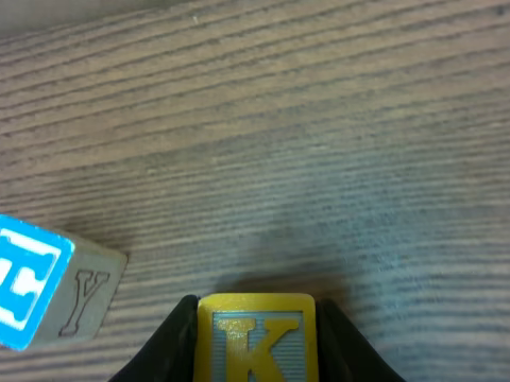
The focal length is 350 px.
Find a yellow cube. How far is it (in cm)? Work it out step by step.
Location: (255, 325)
Edge pixels: (198, 337), (316, 337)
Apparent span = 316 − 198 = 118 px
Actual span ≈ 2.7 cm
Distance = focal length × actual span / apparent span = 350 × 2.7 / 118 = 8.0 cm
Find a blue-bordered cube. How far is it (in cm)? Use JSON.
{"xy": [31, 296], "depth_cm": 9.3}
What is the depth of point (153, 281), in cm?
12.1
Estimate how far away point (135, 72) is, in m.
0.151
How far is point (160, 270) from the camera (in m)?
0.122
